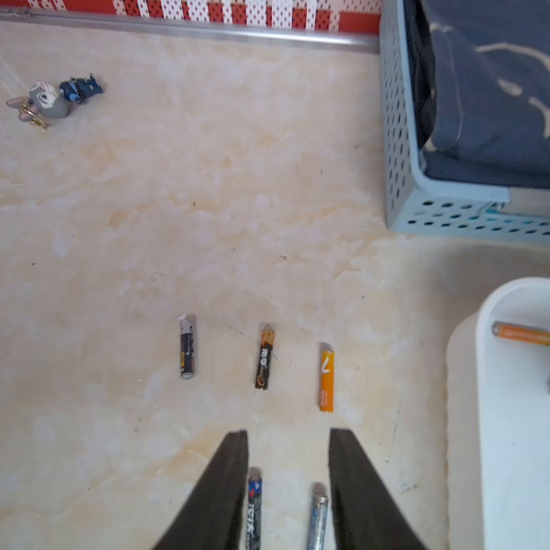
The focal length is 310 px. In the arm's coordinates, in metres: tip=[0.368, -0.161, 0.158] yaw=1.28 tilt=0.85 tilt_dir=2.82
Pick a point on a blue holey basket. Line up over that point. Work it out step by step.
Blue holey basket: pixel (507, 221)
Spot straight below the gripper: (278, 422)
Offset right in the picture ≈ 0.185 m
Offset up in the picture ≈ 0.142 m
Picture right, in the arm's axes = (cos(yaw), sin(yaw)) = (cos(1.28), sin(1.28)) = (0.287, 0.958)
Picture up, in the arm's axes = (-sin(yaw), cos(yaw)) = (-0.958, 0.287)
Move = offset right × picture right + offset up × picture up = 0.185 × (0.287, 0.958) + 0.142 × (-0.958, 0.287) = (-0.083, 0.218) m
Goal = tip + move = (0.368, -0.161) + (-0.083, 0.218) = (0.285, 0.057) m
Length of the move = √((-0.083)² + 0.218²) = 0.233 m
Lined up before moving (within 0.02 m)? 0.233 ≥ 0.02, so no
